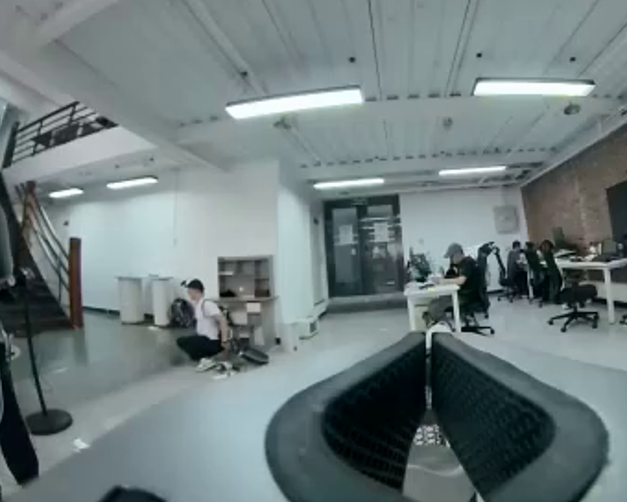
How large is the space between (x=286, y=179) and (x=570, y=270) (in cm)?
492.2

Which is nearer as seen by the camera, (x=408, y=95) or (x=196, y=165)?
(x=408, y=95)

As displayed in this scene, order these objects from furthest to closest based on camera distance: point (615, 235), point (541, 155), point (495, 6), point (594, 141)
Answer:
point (541, 155) > point (594, 141) > point (615, 235) > point (495, 6)

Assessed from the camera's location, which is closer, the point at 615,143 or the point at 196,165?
the point at 615,143

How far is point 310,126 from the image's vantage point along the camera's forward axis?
3214 millimetres

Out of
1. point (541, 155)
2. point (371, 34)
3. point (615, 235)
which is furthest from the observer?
point (541, 155)

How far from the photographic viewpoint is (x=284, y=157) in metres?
4.547

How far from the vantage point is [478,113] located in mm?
2790

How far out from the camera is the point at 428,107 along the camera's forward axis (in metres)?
2.589

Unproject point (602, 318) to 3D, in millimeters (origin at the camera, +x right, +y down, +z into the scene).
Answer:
(3363, 1071, 2239)

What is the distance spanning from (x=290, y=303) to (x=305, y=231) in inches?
54.44

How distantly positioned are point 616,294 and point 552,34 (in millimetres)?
3510

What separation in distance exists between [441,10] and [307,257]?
4446 mm

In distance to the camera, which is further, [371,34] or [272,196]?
[272,196]

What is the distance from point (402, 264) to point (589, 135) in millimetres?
4064

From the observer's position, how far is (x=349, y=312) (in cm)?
586.9

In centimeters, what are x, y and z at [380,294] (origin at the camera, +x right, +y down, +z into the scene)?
(125.8, 86.9, 541.2)

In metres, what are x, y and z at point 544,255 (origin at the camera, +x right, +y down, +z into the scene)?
(2.802, 0.183, 2.686)

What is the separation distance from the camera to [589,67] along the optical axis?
146.0 cm

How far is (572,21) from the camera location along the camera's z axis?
1053 mm

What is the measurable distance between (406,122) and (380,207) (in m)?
2.391

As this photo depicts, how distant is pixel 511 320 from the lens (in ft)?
10.974

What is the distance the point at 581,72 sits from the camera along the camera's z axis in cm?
157.7
